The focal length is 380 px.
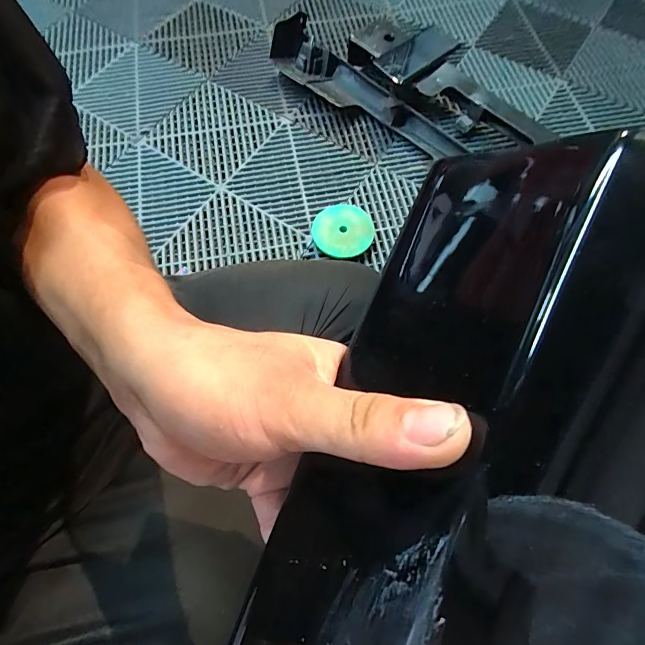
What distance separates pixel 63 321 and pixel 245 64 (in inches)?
32.61

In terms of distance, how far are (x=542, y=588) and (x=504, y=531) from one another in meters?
0.016

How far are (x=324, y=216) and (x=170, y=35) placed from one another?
620mm

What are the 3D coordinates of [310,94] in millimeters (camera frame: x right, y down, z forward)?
(-23, -443, 733)

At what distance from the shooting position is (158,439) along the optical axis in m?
0.149

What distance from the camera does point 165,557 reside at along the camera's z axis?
1.017 ft

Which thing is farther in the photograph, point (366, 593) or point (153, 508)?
point (153, 508)

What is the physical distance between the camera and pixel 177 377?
0.412 ft

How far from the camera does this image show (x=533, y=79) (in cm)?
78.3

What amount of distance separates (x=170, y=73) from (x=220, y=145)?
0.833ft

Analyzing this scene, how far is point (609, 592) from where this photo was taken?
9.5 cm

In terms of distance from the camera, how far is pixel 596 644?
0.094 meters

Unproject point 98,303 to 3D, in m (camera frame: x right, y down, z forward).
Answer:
(-0.104, -0.009, 0.176)

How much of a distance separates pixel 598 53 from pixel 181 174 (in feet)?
3.018

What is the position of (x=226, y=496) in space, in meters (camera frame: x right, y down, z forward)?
(-0.090, 0.164, 0.355)

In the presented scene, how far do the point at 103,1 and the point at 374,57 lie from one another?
2.296 ft

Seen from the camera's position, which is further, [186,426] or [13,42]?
[13,42]

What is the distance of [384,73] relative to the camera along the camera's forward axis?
0.723 m

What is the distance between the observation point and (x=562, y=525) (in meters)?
0.098

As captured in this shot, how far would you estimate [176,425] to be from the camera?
12.7 cm

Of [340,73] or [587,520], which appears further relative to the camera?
[340,73]

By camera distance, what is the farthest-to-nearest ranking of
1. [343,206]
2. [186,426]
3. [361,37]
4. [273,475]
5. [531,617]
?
[361,37] > [343,206] > [273,475] > [186,426] > [531,617]

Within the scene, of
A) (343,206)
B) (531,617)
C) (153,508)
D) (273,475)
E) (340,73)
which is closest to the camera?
(531,617)
